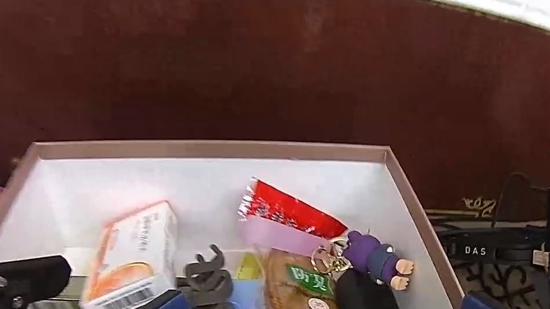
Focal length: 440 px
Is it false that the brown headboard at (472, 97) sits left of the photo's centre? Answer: yes
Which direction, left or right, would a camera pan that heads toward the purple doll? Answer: right
